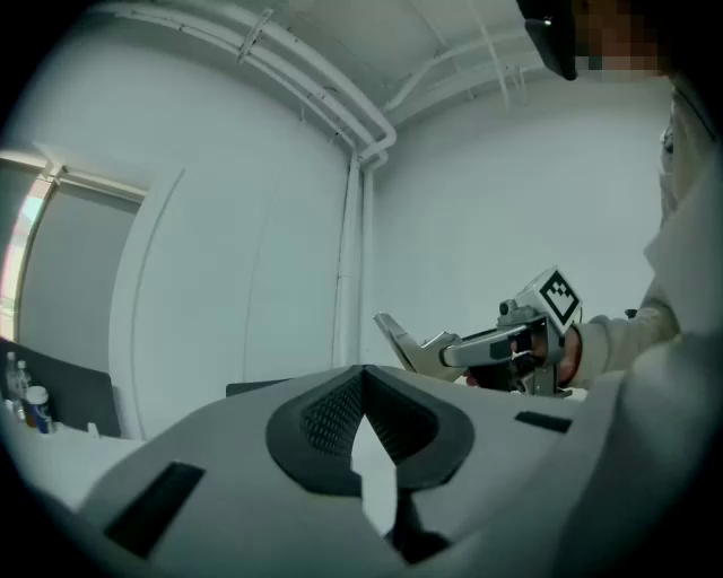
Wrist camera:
depth at the spot at pixel (476, 355) = 15.9 cm
the spot at pixel (427, 326) depth from viewpoint = 101.2 cm
closer to viewer the spot at pixel (328, 322) vs the spot at pixel (365, 373) = The spot at pixel (365, 373)
depth of the spot at pixel (412, 292) = 111.5 cm
the spot at pixel (510, 208) depth value = 83.9 cm
d(the spot at pixel (261, 143), the spot at pixel (476, 355)) = 133.2 cm
Euclidean distance the spot at pixel (328, 322) to the spot at pixel (427, 326) = 62.1 cm
depth at the spot at pixel (261, 143) = 76.1 cm
